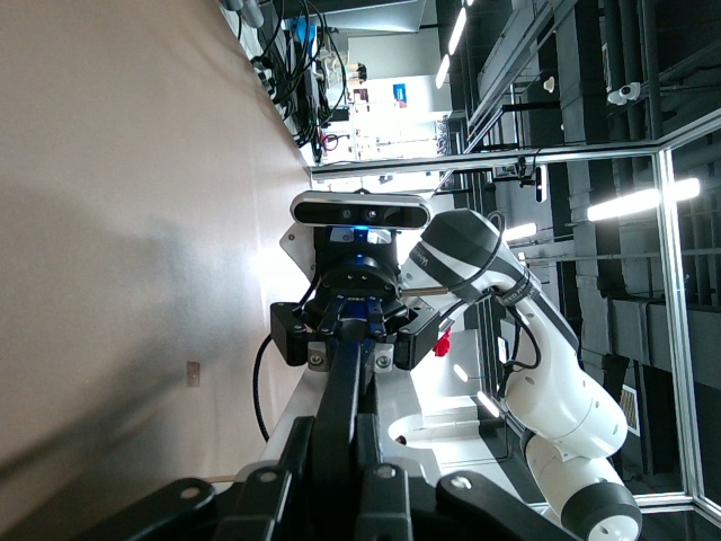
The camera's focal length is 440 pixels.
What's the distance to the spot at (409, 209) from the camera position? I need it in millimetres. Answer in JSON.
Answer:
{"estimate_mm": 331}
Which is further into the scene, the spot at (341, 389) or the spot at (268, 56)? Answer in JSON.
Answer:
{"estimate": "spot at (268, 56)"}
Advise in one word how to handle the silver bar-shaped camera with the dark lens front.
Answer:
Carefully
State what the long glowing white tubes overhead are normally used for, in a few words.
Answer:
Lighting the room
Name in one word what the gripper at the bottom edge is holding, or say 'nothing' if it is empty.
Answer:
Nothing
